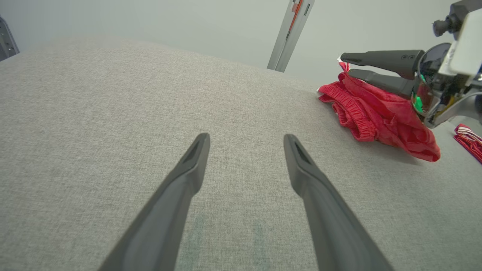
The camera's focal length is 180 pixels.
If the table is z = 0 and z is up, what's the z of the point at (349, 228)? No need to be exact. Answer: 11 cm
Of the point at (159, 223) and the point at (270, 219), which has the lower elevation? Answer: The point at (270, 219)
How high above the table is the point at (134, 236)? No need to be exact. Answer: 9 cm
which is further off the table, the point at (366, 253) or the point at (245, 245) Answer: The point at (366, 253)
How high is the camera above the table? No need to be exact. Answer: 16 cm
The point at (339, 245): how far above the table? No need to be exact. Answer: 10 cm
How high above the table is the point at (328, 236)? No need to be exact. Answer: 10 cm
